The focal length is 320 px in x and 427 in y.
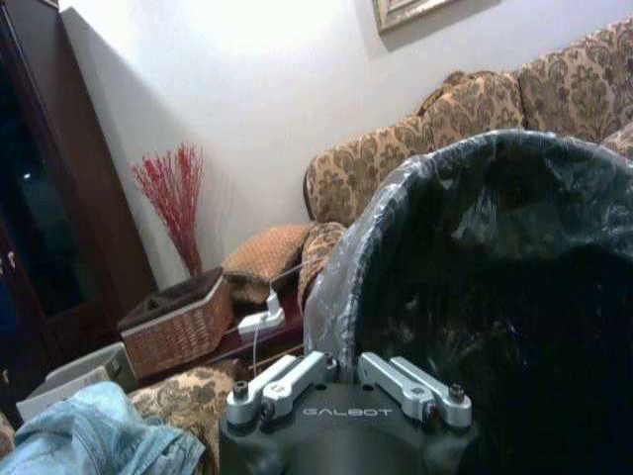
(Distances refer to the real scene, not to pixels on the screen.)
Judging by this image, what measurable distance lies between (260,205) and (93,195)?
3.055 feet

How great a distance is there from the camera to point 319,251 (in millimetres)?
1448

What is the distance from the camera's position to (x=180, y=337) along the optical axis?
1.42 m

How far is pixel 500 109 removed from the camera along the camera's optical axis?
1.79 metres

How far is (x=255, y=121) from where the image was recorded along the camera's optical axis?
2.03 metres

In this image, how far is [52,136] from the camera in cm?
161.2

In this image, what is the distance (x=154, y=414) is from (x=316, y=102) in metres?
1.57

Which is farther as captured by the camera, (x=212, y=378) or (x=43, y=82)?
(x=43, y=82)

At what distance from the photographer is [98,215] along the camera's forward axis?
1.79 m

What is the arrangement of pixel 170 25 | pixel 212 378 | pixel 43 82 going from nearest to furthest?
pixel 212 378, pixel 43 82, pixel 170 25

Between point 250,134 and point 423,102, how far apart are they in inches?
42.98

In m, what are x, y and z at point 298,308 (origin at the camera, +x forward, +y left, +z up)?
(1.473, 0.101, -0.227)

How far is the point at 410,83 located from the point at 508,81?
0.55m

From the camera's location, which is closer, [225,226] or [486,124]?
[486,124]

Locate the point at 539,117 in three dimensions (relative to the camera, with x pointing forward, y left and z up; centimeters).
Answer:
(178.0, -121.8, 51.9)

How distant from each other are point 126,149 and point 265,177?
884 millimetres

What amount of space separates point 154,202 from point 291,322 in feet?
3.40

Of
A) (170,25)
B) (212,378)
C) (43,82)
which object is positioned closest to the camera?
(212,378)

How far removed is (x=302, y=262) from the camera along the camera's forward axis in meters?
1.57

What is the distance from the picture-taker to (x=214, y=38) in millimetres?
1952

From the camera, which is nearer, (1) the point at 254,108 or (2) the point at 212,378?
(2) the point at 212,378

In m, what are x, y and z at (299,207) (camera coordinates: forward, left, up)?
(2.116, 0.139, 0.169)

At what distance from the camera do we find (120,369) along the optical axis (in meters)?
1.56
